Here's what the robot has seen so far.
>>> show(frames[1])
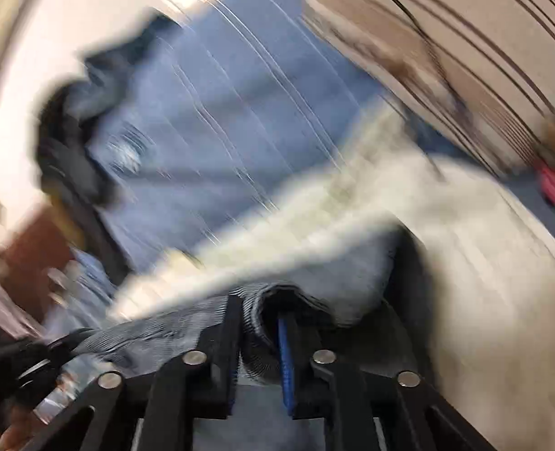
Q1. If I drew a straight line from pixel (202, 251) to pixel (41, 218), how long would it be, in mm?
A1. 1063 mm

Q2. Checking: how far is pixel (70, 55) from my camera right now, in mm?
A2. 647 mm

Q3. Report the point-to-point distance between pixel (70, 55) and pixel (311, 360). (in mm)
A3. 1137 mm

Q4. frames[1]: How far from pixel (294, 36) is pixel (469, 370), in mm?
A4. 478 mm

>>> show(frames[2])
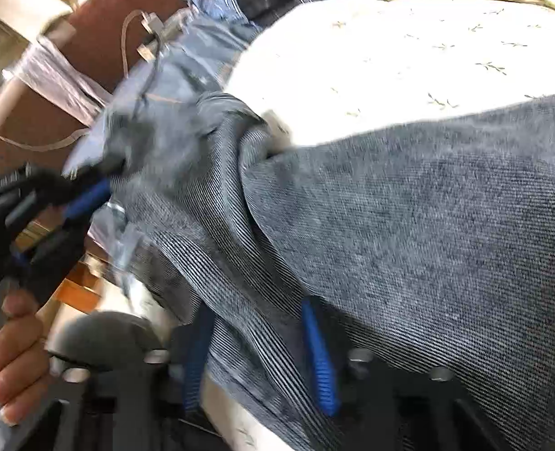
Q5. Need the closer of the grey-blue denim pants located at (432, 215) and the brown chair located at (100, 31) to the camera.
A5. the grey-blue denim pants

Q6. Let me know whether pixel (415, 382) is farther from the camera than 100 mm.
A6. no

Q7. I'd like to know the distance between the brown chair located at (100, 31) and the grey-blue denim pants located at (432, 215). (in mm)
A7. 1010 mm

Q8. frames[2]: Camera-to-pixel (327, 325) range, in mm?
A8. 95 mm

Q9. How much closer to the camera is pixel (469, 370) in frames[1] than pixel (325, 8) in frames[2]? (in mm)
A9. 183 mm

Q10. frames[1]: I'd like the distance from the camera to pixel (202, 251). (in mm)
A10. 547 mm

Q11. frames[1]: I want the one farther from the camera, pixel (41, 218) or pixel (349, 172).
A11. pixel (41, 218)

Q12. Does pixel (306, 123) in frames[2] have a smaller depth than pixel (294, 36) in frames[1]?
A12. yes

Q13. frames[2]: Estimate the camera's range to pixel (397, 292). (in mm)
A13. 103 mm

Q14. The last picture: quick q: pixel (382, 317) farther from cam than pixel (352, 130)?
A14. no

